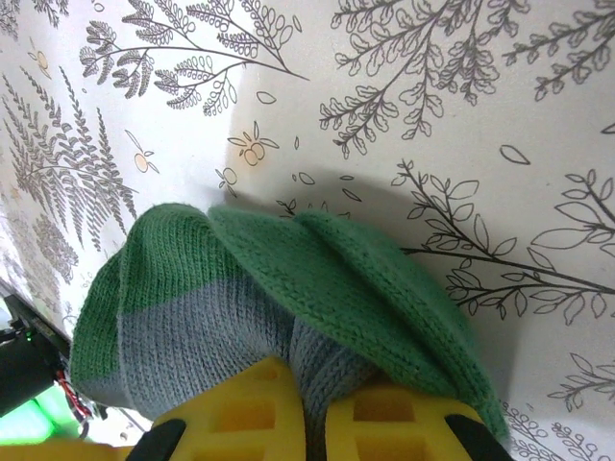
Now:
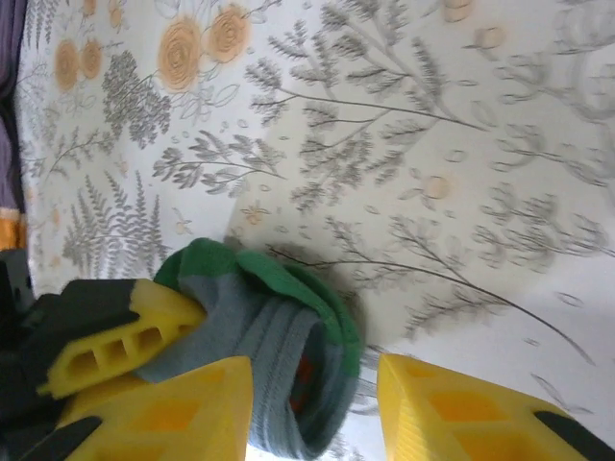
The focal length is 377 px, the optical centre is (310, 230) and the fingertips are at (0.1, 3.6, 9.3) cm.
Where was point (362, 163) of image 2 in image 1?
[496, 37]
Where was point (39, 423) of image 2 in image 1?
out of view
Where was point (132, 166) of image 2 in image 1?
[51, 59]
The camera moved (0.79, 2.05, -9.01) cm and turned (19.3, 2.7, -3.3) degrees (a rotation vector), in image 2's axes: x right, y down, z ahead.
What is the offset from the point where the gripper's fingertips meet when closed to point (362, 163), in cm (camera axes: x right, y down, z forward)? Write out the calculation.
Same point in image 1: (496, 37)
Lens distortion: small
Without the rotation = (496, 37) rotated by (-19.3, -2.7, 3.3) degrees = (464, 189)
Shift in x = 464 − 362 = 102 px
Pixels from centre = 464 − 310 = 154 px
Depth = (focal length × move right − pixels from centre × move ahead) / shift = (377 × 0.79 − 154 × (-9.01)) / 102 = (297.83 − (-1387.54)) / 102 = 1685.37 / 102 = 16.5 cm
Right of the camera = (x − centre x) × depth / focal length = (362 − 310) × 16.5 / 377 = 2.3 cm
Down from the camera = (y − centre y) × depth / focal length = (163 − 230) × 16.5 / 377 = -2.9 cm
Offset = (right, down, depth) − fingertips = (2.3, -2.9, 16.5) − (0.1, 3.6, 9.3) = (2.2, -6.5, 7.2) cm
Would closing now pinch that exact spot? no
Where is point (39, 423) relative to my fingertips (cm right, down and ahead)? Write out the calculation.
Same point in image 1: out of view, so can't triangulate
Depth by eye ≈ 13.5 cm
Right of the camera = (x − centre x) × depth / focal length = (39 − 310) × 13.5 / 377 = -9.7 cm
Down from the camera = (y − centre y) × depth / focal length = (423 − 230) × 13.5 / 377 = 6.9 cm
Offset = (right, down, depth) − fingertips = (-9.7, 6.9, 13.5) − (0.1, 3.6, 9.3) = (-9.8, 3.3, 4.2) cm
Would closing now pinch that exact spot? no
